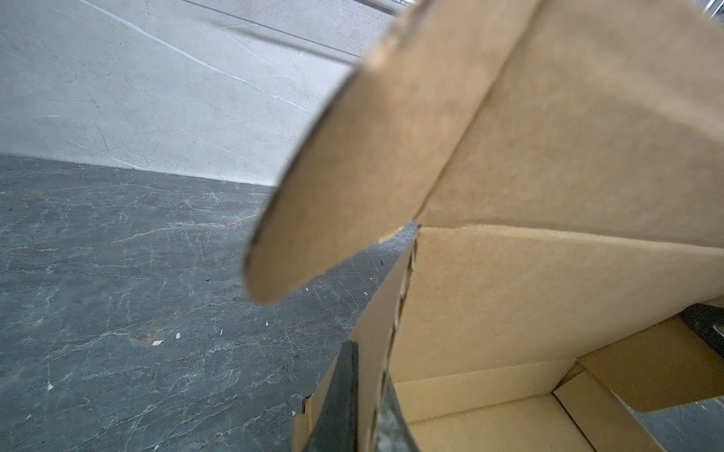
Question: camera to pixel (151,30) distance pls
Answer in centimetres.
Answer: 34

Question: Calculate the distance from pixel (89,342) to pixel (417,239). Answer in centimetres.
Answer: 28

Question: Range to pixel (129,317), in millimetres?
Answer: 224

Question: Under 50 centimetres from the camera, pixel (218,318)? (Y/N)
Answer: Y

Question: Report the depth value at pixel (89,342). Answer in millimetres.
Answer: 202

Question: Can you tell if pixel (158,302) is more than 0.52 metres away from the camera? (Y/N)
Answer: N

